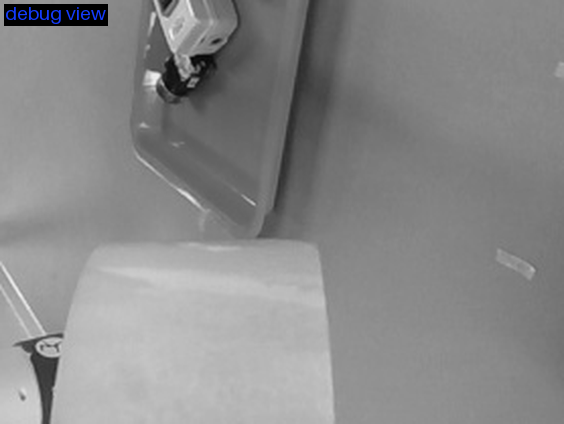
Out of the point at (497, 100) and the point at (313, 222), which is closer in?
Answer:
The point at (497, 100), I think.
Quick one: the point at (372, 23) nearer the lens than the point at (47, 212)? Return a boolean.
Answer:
true
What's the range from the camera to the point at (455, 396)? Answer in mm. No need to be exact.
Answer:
Somewhere near 582mm.
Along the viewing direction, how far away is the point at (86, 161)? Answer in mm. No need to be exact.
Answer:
Maybe 1097mm.
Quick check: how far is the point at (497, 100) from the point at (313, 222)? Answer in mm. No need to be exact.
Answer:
It's about 223mm.
